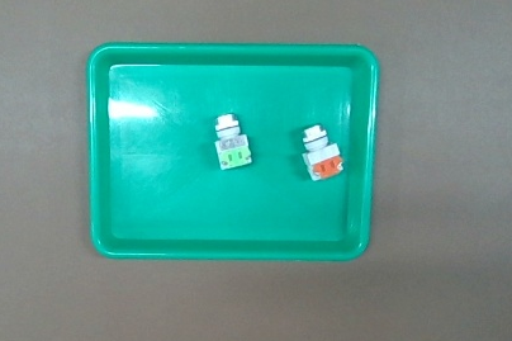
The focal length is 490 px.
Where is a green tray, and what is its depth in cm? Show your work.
Position in the image: (165, 203)
Endpoints: (91, 150), (373, 152)
Apparent size = sqrt((373 - 91)**2 + (152 - 150)**2) = 282 px
True size ~ 33.5 cm
Distance from the camera = focal length * true size / apparent size = 490 * 33.5 / 282 = 58.2 cm
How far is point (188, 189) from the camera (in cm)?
61.0
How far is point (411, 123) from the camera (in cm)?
59.9
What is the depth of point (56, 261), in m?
0.624
